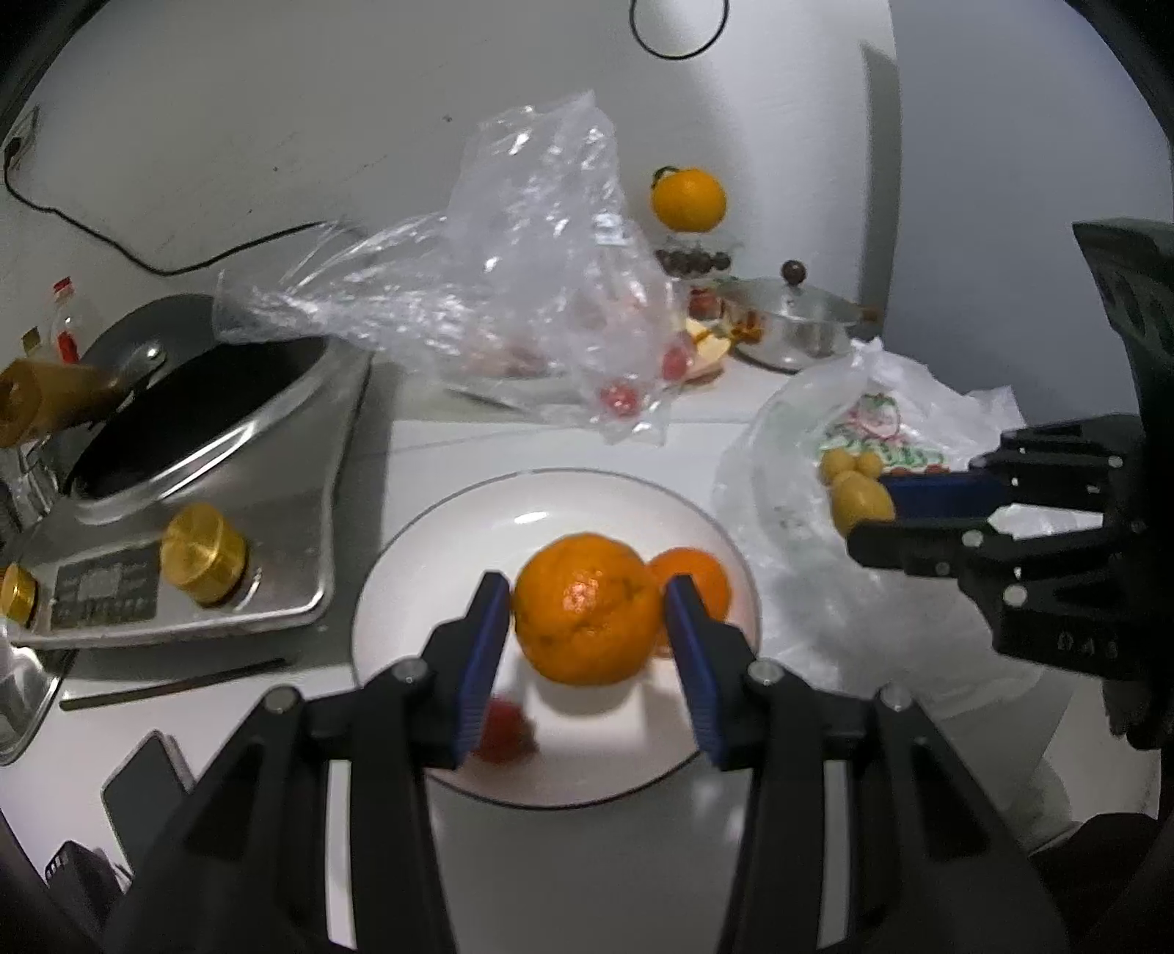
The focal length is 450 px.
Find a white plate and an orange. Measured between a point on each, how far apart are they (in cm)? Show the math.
White plate: pixel (609, 740), depth ≈ 15.4 cm
Orange: pixel (585, 594), depth ≈ 11.1 cm
Offset in the image plane ≈ 7.4 cm
Depth offset = 15.4 − 11.1 = 4.3 cm
Total distance = √(offset in the image plane² + depth offset²) = √(7.4² + 4.3²) = 8.6 cm
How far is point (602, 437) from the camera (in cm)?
34.1
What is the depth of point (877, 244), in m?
0.761
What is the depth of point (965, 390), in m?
0.488
